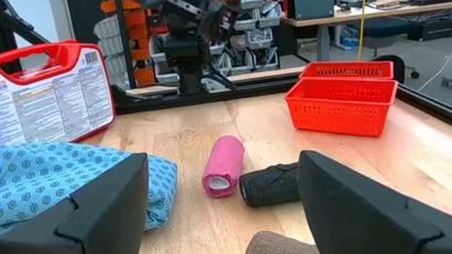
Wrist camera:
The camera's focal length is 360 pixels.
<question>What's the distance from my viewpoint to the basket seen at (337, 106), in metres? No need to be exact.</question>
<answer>0.52 m</answer>
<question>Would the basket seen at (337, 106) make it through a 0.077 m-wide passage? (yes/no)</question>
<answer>no</answer>
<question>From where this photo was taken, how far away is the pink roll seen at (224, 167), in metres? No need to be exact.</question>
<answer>0.43 m</answer>
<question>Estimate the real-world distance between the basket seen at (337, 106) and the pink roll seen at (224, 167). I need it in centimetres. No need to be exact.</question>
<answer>21 cm</answer>
